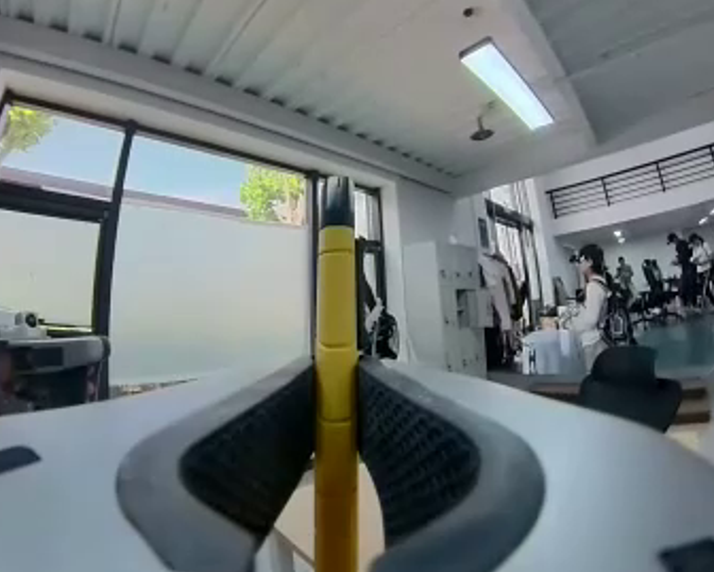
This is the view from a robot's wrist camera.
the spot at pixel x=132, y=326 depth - 199 cm.
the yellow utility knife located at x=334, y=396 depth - 11 cm.
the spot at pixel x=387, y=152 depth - 318 cm.
